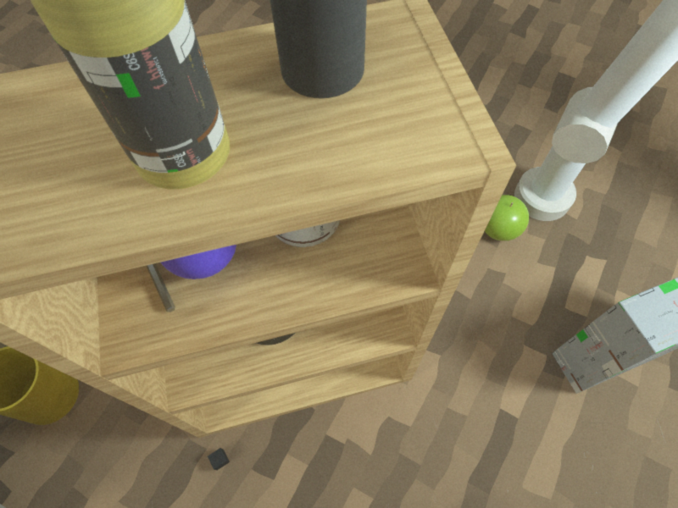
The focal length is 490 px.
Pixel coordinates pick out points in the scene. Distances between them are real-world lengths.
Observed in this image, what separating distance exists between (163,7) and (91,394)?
677 millimetres

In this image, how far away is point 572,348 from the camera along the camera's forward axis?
2.213ft

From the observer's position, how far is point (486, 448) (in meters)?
0.67

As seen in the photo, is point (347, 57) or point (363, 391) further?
point (363, 391)

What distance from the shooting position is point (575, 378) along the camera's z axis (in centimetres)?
69.2

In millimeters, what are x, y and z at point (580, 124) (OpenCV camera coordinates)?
(323, -173, 654)

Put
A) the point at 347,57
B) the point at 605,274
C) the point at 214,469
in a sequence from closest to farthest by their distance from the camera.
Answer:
1. the point at 347,57
2. the point at 214,469
3. the point at 605,274

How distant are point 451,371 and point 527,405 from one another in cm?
11.5

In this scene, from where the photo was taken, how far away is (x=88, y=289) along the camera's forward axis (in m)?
0.40

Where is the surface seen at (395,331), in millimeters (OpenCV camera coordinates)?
(65, 90, 569)

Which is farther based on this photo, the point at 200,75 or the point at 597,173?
the point at 597,173

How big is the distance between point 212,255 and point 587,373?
21.27 inches

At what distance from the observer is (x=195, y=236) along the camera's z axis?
0.831 feet

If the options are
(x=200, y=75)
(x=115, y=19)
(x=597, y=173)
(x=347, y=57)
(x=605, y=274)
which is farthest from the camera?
(x=597, y=173)

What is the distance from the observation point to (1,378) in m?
0.67

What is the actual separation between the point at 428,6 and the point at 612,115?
0.42 meters

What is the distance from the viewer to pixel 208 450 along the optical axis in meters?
0.68

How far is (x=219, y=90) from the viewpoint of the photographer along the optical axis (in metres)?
0.30

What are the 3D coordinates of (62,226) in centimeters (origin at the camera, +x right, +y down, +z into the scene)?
(-14.5, -1.4, 25.8)

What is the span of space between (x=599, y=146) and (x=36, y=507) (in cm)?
89.6

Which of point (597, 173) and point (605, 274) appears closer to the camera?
point (605, 274)

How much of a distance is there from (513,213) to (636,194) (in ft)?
0.89

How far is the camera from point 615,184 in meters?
0.87
